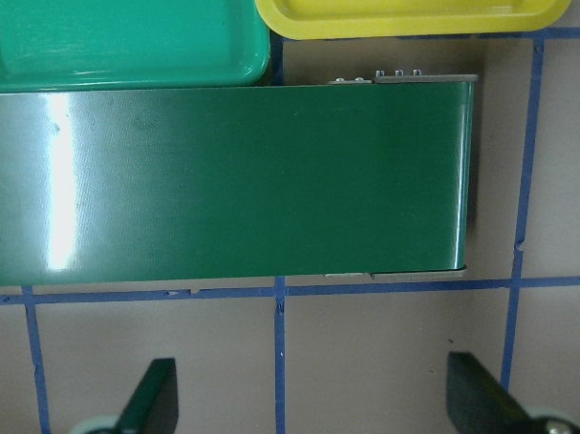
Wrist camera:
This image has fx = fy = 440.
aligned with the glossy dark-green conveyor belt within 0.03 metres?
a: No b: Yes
a: No
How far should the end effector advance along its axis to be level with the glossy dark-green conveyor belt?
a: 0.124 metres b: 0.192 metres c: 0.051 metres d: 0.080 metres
b: 0.192 metres
